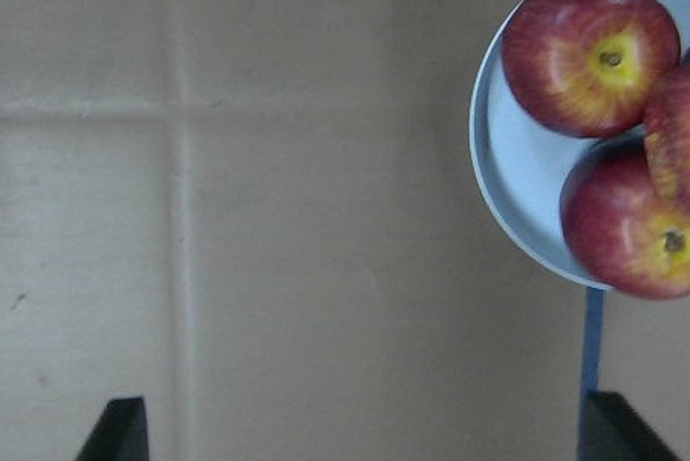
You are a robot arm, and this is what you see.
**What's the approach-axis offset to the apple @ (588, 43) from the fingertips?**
Roughly 158 millimeters

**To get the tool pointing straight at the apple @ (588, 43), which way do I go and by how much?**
109 millimeters to the right, 89 millimeters up

